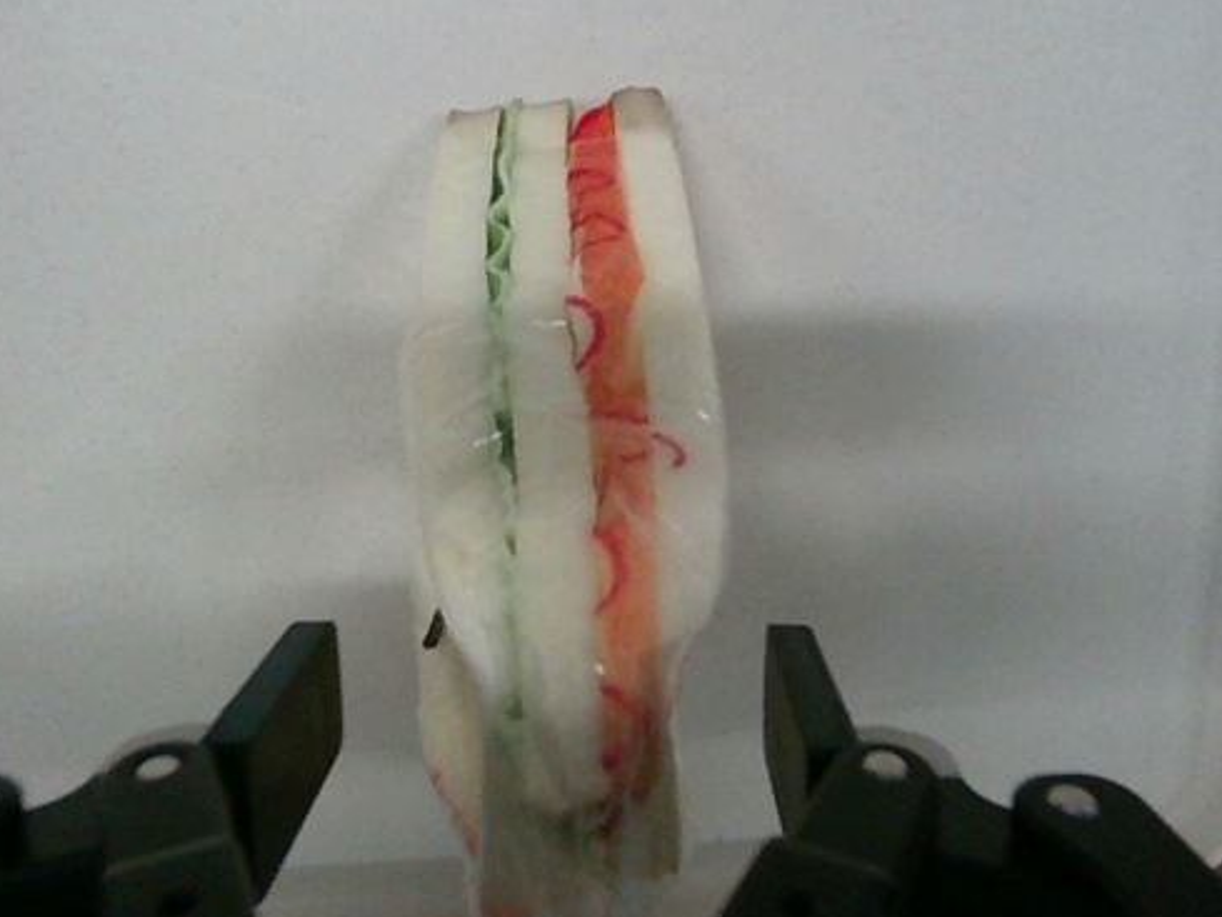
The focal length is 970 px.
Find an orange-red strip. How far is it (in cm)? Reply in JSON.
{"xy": [620, 391], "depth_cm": 15.2}
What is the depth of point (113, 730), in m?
0.225
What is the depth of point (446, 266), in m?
0.164
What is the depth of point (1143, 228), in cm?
22.3
